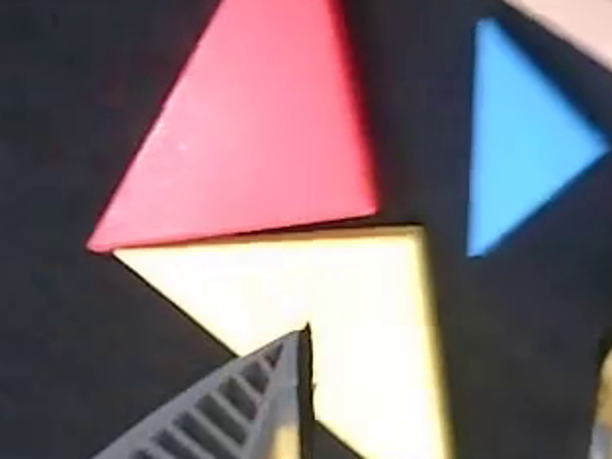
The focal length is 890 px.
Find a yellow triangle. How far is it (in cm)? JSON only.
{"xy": [350, 282], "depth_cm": 19.4}
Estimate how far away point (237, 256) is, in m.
0.199
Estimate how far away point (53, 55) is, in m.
0.196
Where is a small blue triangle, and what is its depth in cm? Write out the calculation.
Position in the image: (534, 143)
Edge pixels: (471, 137), (606, 142)
Size in the image = √((606 − 471)² + (142 − 137)²) = 135 px
Physical size ≈ 2.6 cm
Depth = focal length × physical size / size in the image = 890 × 2.6 / 135 = 17.1 cm
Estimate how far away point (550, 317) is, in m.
0.189
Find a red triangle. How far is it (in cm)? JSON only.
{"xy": [255, 145], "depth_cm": 19.1}
